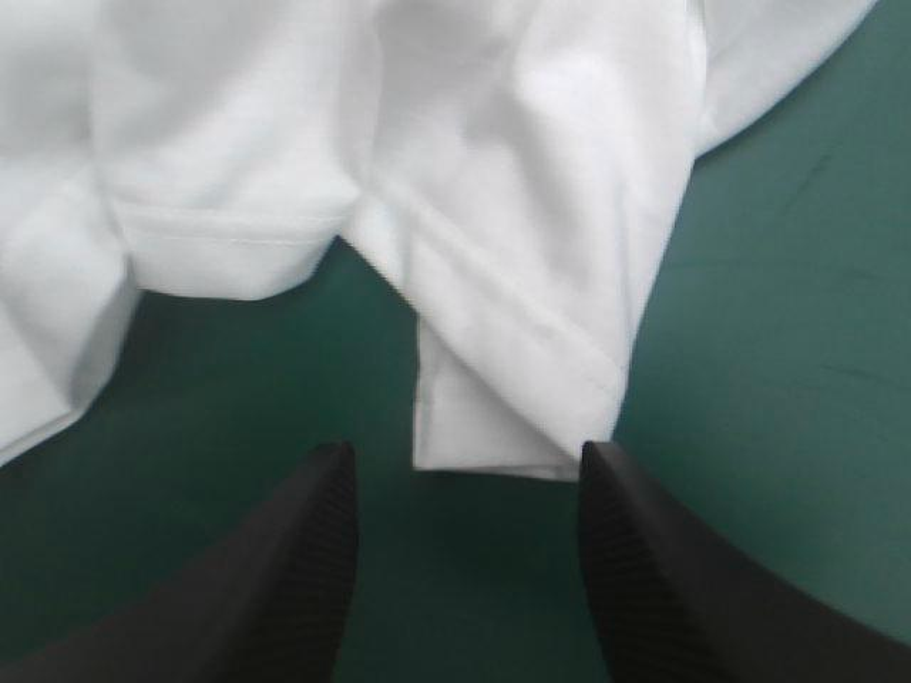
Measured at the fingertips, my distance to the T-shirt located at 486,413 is 4.7 cm.
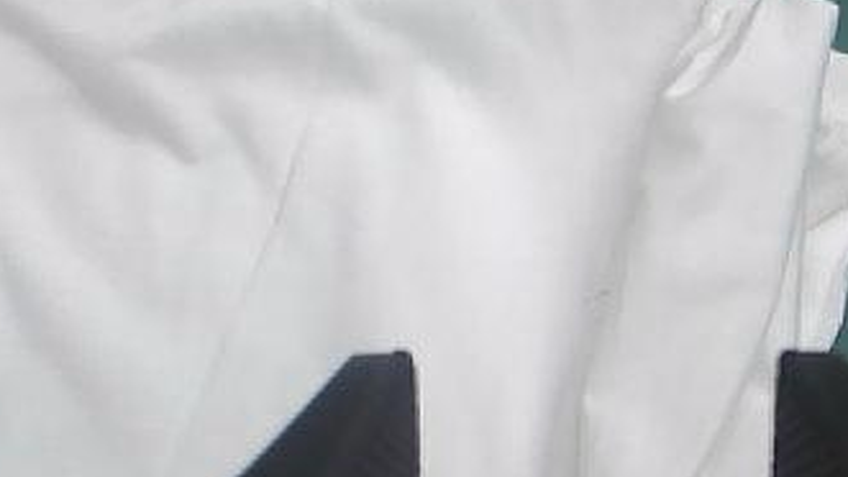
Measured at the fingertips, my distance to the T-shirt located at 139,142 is 32.8 cm.
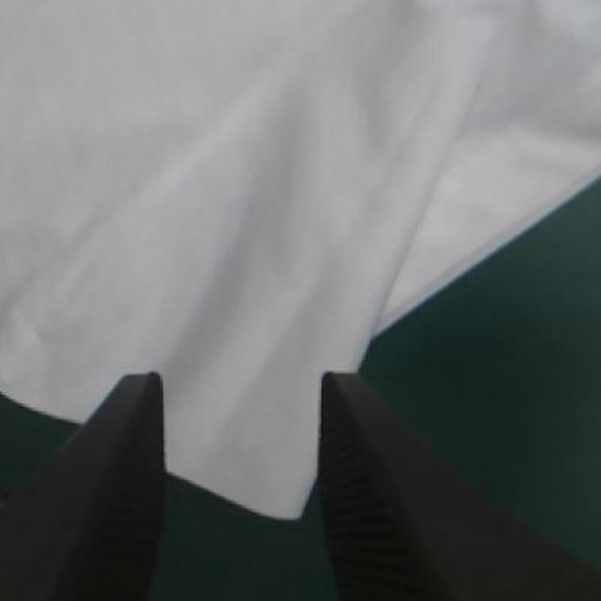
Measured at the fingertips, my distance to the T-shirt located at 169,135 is 13.8 cm.
